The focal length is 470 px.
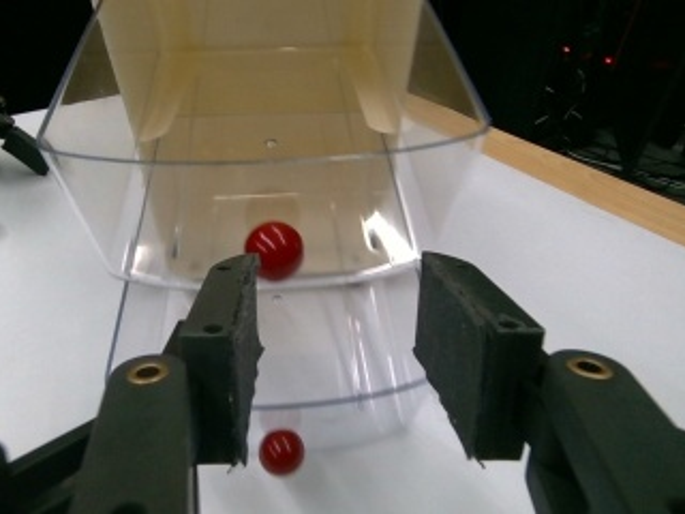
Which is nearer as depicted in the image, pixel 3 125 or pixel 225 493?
pixel 225 493

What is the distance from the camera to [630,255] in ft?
1.073

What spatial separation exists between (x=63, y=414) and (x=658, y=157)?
2.159m

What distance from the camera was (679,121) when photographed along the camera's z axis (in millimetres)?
1841

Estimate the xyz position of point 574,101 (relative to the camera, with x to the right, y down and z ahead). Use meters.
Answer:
(0.843, -0.568, 1.779)

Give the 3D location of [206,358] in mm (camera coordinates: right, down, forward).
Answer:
(-21, 16, 71)

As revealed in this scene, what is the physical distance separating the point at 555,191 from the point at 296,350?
0.259 metres

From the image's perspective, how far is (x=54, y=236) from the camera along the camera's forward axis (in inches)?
12.28

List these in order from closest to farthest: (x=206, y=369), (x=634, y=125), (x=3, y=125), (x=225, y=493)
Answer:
(x=206, y=369) < (x=225, y=493) < (x=3, y=125) < (x=634, y=125)

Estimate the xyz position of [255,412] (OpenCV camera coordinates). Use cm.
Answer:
(-4.1, 7.3, 21.7)

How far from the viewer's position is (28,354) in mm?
232

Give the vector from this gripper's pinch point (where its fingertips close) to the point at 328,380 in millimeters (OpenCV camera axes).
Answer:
(-6, 55, 121)

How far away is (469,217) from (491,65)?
1551mm

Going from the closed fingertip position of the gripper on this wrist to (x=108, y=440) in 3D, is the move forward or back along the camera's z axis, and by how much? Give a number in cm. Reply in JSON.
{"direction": "back", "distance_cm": 6.0}

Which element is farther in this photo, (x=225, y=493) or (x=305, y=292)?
(x=305, y=292)

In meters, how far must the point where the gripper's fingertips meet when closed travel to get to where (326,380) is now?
0.134

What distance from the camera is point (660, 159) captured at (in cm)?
185.2

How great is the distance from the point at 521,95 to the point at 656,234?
58.43 inches

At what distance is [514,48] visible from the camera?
1627 mm

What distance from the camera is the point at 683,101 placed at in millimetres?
1807

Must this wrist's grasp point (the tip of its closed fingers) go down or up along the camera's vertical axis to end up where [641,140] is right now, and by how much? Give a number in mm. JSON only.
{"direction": "up", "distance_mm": 363}

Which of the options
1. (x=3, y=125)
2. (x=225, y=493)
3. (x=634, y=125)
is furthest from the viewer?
(x=634, y=125)

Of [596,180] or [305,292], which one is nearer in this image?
[305,292]

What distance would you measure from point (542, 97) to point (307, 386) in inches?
68.80

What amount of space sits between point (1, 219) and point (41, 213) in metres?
0.028

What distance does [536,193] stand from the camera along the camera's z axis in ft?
1.259

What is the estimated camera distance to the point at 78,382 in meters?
0.222
